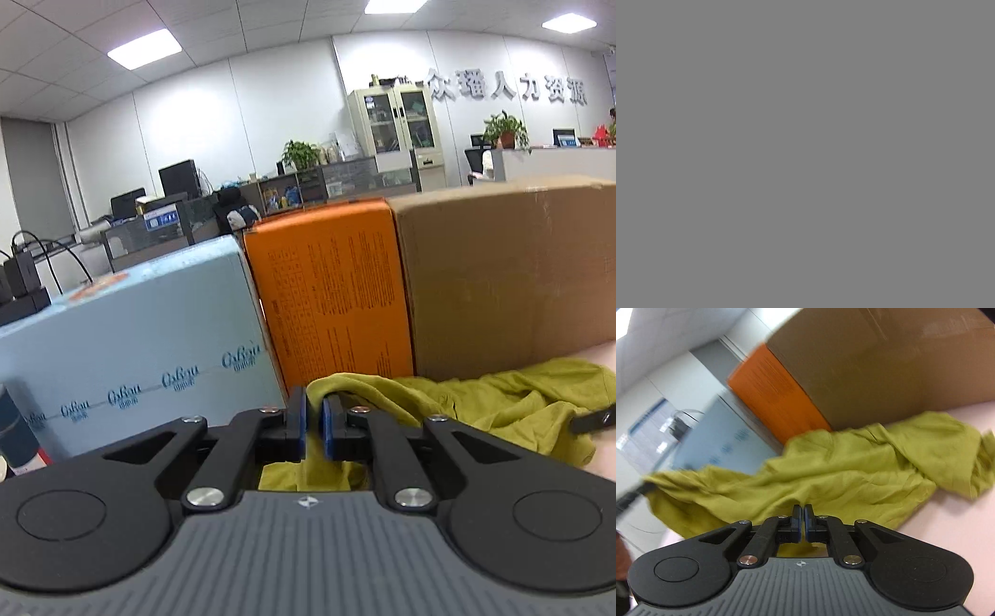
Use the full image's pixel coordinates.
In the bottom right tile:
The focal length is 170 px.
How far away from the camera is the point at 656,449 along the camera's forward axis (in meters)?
1.966

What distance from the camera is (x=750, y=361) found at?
35.3cm

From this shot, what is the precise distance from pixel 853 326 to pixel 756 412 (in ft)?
1.166

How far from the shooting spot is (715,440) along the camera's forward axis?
52.0cm

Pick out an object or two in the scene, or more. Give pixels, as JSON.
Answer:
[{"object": "pink table", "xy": [948, 544]}, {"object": "olive-green garment", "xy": [829, 469]}]

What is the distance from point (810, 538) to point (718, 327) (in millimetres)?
4191

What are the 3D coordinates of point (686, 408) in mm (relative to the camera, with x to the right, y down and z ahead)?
(-1921, -986, 2404)

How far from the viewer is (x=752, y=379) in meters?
0.395

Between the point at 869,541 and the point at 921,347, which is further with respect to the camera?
the point at 921,347

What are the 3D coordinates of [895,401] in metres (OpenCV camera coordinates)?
(0.183, -0.126, 0.288)

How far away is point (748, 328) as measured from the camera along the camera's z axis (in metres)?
2.829

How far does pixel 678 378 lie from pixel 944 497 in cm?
358.6

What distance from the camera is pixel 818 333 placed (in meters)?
0.241

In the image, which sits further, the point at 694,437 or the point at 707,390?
the point at 707,390

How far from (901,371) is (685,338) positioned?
3.562m

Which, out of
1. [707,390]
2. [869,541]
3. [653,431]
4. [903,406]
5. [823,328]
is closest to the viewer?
[869,541]

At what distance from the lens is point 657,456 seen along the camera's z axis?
1962 millimetres

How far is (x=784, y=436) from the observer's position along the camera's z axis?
0.526 m
